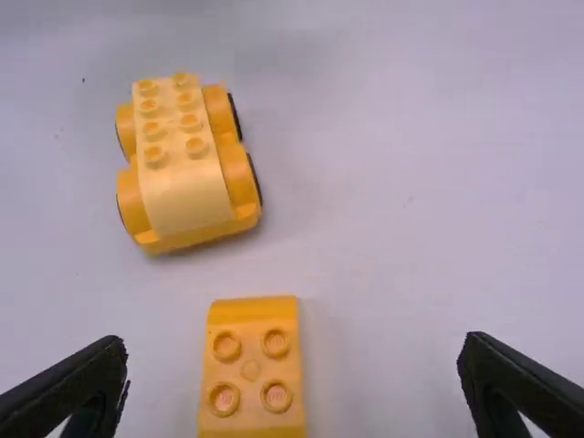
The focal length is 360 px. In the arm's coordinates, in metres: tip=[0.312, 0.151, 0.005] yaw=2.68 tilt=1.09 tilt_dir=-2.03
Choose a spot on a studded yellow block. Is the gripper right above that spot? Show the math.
Studded yellow block: pixel (252, 374)
Spot straight below the gripper: (297, 375)
Offset right in the image ≈ -0.014 m
Offset up in the image ≈ 0.001 m
Image right, in the arm's axes = (cos(yaw), sin(yaw)) = (cos(2.68), sin(2.68)) = (-0.895, 0.445)
Image up, in the arm's axes = (-sin(yaw), cos(yaw)) = (-0.445, -0.895)
Move = offset right × image right + offset up × image up = -0.014 × (-0.895, 0.445) + 0.001 × (-0.445, -0.895) = (0.012, -0.007) m
New position = tip + move = (0.312, 0.151) + (0.012, -0.007) = (0.324, 0.144) m
Length of the move = √(0.012² + (-0.007)²) = 0.014 m
Lined up (within 0.02 m)? 0.014 < 0.02, so yes
